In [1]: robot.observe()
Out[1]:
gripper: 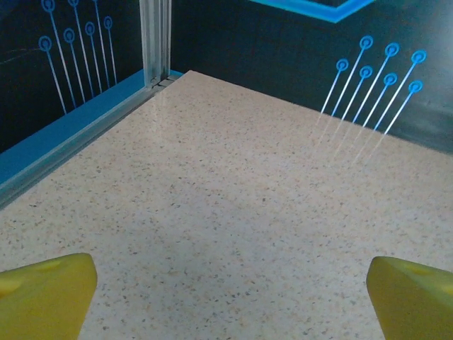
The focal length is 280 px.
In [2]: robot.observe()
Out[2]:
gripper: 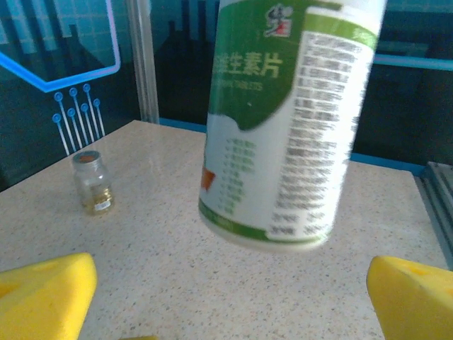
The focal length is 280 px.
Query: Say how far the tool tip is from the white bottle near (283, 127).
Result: 5.1 cm
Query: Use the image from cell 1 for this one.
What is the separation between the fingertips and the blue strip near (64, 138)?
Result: 36.1 cm
